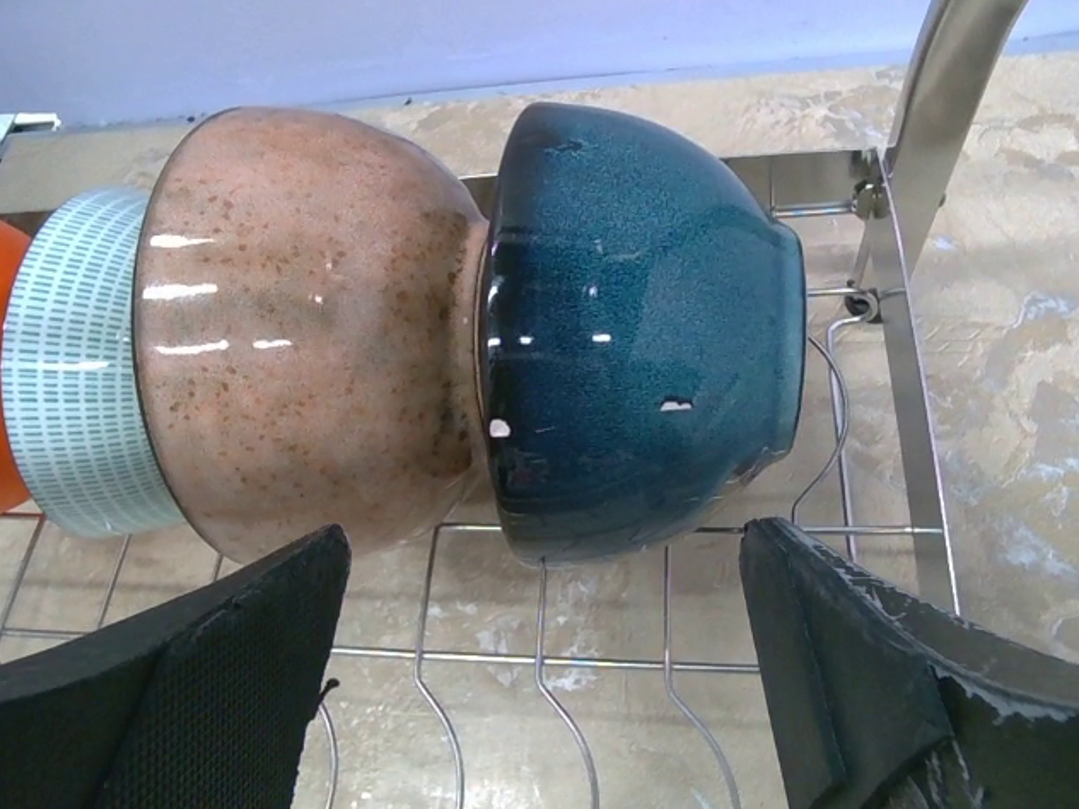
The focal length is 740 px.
Prompt: The teal bowl located at x=641, y=280 width? A rough figure will do. Spell it out.
Response: Seven centimetres.

Prompt: Find which of the white scalloped bowl located at x=69, y=369 and the tan speckled bowl located at x=314, y=229 lies farther from the camera.
Response: The white scalloped bowl.

